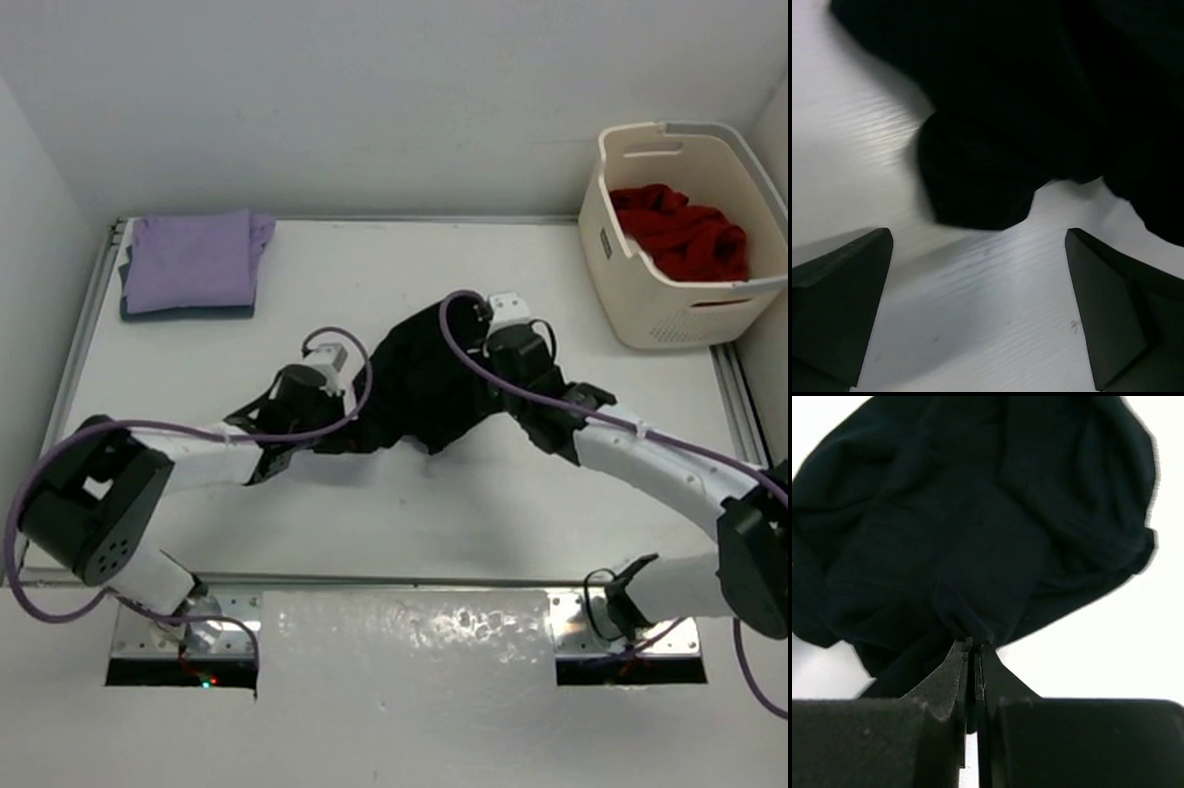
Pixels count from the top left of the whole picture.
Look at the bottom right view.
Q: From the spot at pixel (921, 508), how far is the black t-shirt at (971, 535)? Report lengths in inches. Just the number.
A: 1.7
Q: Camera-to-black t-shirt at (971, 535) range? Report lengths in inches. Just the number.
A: 9.7
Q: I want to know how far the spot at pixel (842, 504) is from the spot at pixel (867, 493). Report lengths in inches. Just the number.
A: 0.8
